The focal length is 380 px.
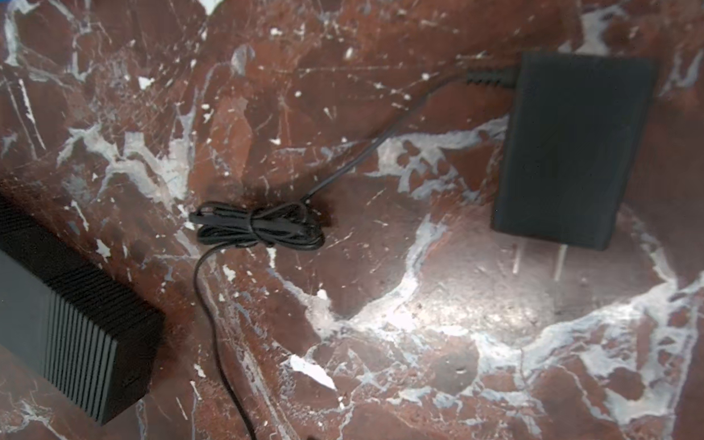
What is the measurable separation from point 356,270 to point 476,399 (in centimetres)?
7.5

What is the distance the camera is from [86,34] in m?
0.194

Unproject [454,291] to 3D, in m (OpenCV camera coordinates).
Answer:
(0.043, 0.028, 0.152)

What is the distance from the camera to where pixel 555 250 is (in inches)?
5.20

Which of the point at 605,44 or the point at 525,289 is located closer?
the point at 605,44

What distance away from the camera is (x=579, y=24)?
11.5 cm

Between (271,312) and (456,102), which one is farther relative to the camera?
(271,312)

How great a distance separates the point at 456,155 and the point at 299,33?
0.239 ft

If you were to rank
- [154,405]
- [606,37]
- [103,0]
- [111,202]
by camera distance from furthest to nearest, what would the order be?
[154,405], [111,202], [103,0], [606,37]

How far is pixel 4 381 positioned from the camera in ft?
1.037

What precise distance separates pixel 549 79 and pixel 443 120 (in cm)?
4.4

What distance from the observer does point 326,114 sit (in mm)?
156

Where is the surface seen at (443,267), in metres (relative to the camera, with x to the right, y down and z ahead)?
(0.037, 0.018, 0.152)

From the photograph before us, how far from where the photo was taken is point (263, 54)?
0.528ft

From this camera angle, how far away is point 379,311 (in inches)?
6.66

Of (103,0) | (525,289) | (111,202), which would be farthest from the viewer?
(111,202)

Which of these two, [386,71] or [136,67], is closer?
[386,71]

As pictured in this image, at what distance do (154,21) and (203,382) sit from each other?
172 millimetres

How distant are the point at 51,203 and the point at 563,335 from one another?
270 millimetres

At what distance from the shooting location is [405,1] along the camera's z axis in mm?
134

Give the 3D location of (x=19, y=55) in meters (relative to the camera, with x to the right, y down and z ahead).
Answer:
(-0.159, -0.073, 0.214)

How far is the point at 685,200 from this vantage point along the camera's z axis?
0.367 ft
